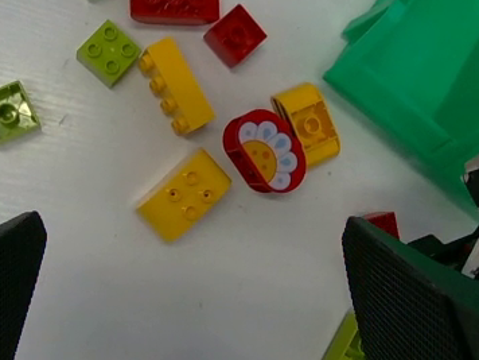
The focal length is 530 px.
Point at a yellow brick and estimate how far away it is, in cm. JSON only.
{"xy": [197, 184], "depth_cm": 34.5}
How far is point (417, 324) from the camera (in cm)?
9.6
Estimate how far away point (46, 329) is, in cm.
35.2
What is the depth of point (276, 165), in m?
0.369
